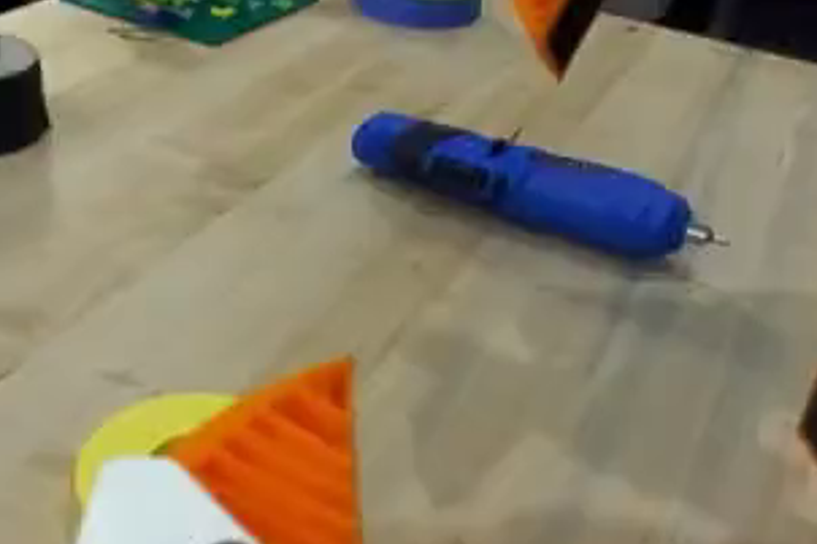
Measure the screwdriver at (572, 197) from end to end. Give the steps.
Actual size ~ 22.1 cm
Edge pixels: (356, 130), (708, 240)
Apparent size = sqrt((708 - 356)**2 + (240 - 130)**2) = 369 px
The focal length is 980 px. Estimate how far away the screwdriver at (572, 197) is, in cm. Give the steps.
Depth = focal length * actual size / apparent size = 980 * 22.1 / 369 = 58.7 cm
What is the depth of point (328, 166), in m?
0.621
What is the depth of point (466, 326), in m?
0.494
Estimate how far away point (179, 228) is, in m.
0.542
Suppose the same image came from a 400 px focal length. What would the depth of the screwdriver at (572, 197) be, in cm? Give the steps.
Depth = focal length * actual size / apparent size = 400 * 22.1 / 369 = 24.0 cm
